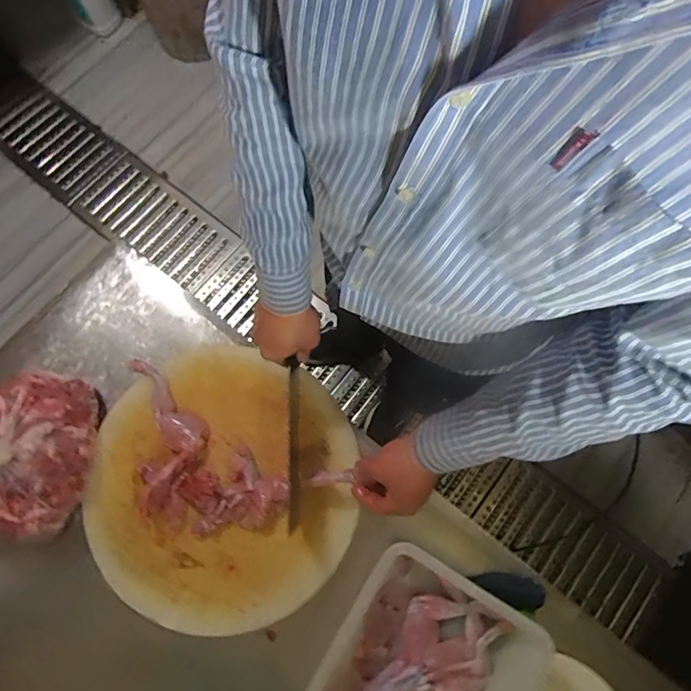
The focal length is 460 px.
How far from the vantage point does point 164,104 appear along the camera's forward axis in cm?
171.0

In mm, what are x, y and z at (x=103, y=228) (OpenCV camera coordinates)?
(-827, -398, 1569)

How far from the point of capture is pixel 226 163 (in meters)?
1.655

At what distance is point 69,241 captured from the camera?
1.532m

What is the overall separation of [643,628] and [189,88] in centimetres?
232.6

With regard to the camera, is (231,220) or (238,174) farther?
(231,220)

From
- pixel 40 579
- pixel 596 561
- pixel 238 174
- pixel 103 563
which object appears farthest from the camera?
pixel 596 561

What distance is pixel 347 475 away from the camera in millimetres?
604

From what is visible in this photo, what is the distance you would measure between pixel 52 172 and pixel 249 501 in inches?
60.26

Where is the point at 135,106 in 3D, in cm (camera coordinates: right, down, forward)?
(-77.6, -88.4, 169.6)

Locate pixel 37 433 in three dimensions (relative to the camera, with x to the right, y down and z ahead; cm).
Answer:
(-40.0, 11.4, 59.6)

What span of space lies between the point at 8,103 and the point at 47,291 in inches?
28.66

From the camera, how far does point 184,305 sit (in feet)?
2.430

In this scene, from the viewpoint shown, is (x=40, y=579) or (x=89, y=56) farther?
(x=89, y=56)

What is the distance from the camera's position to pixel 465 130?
255 mm

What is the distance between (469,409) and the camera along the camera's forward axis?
0.484 m

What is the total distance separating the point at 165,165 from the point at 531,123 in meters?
1.696

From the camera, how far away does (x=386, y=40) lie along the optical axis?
0.241 metres

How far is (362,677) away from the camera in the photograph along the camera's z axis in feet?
1.997

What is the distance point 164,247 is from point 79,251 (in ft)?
0.934

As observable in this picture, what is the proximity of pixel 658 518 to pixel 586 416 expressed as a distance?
4.466 feet

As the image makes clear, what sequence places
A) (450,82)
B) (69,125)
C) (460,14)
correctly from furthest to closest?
1. (69,125)
2. (450,82)
3. (460,14)

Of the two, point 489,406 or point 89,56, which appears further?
point 89,56
